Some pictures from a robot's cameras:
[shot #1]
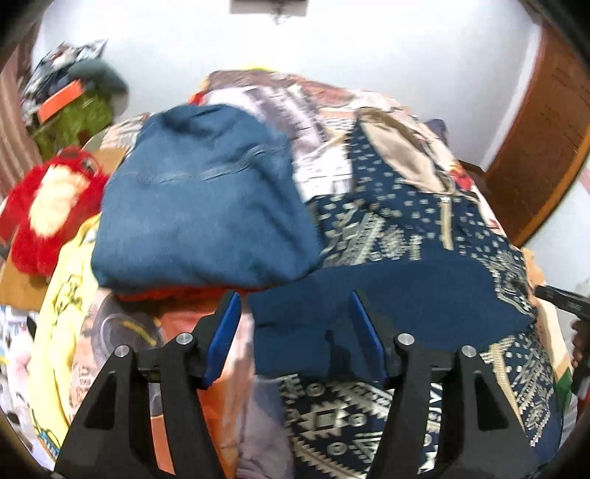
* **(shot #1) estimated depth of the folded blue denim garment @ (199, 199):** 21.4 cm
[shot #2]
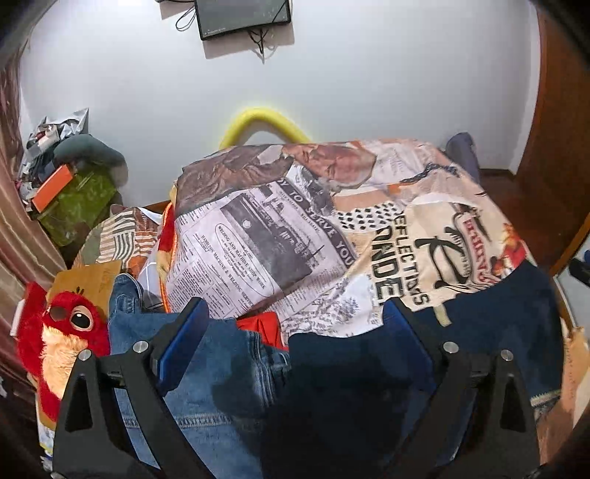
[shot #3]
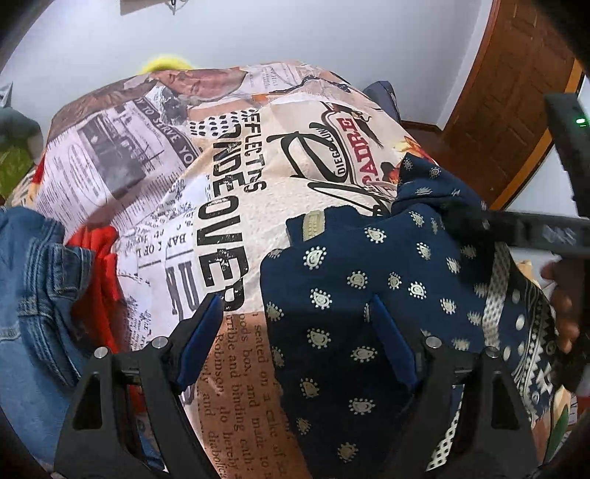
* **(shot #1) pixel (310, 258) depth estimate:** 20.2 cm
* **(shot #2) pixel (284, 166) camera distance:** 41.1 cm
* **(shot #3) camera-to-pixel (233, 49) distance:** 77.3 cm
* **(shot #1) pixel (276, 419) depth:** 14.3 cm
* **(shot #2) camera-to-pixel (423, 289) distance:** 27.4 cm
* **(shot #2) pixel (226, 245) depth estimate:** 31.4 cm
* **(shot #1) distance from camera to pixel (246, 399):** 15.9 cm
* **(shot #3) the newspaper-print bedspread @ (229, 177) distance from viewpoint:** 26.4 cm
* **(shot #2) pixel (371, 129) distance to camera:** 109.2 cm
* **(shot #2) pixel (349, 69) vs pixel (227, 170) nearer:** pixel (227, 170)
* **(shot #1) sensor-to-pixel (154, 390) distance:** 14.5 cm
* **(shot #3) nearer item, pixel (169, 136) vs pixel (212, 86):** pixel (169, 136)
